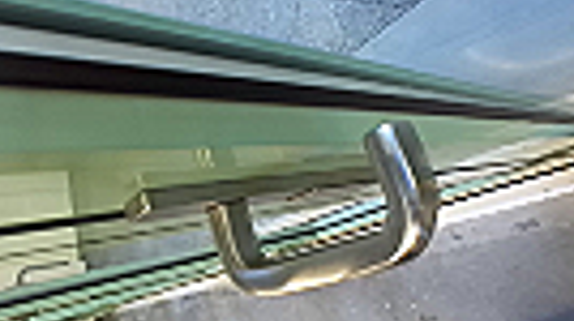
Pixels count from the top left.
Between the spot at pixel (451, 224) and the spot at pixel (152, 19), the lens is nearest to the spot at pixel (152, 19).
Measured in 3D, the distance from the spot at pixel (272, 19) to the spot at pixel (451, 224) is eighty-eight centimetres.
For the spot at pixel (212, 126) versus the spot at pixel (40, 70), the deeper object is the spot at pixel (212, 126).
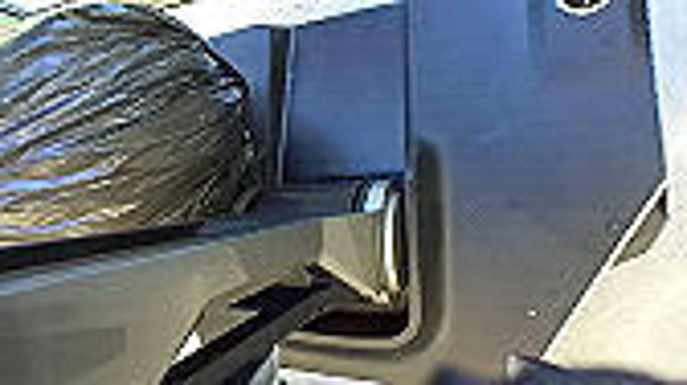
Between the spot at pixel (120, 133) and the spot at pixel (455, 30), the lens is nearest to the spot at pixel (120, 133).
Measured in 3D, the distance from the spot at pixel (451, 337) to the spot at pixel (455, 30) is thirty-three centimetres.
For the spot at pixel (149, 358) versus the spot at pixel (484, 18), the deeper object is the spot at pixel (484, 18).
